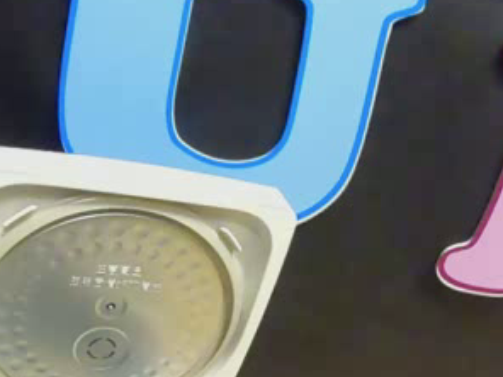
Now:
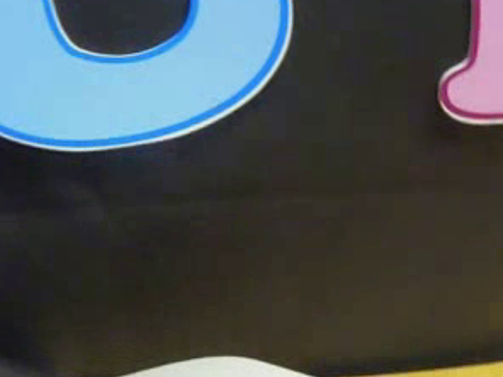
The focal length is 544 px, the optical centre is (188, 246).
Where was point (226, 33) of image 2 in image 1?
[297, 172]
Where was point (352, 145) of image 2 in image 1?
[355, 276]
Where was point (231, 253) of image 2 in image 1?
hidden
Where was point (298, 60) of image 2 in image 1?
[343, 206]
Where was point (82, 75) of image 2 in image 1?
[174, 161]
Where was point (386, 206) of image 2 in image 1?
[361, 328]
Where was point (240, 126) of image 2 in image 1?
hidden
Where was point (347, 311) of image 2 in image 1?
out of view
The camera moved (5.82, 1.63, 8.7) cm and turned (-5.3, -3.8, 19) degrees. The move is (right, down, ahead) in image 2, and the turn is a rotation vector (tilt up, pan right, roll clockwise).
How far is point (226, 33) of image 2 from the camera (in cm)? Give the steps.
Match in image 1: (297, 172)
Lens distortion: too large to triangulate
Depth by eye ~ 34.0 cm
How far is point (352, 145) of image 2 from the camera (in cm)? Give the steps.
Match in image 1: (355, 276)
Lens distortion: too large to triangulate
Depth by eye ~ 38.6 cm
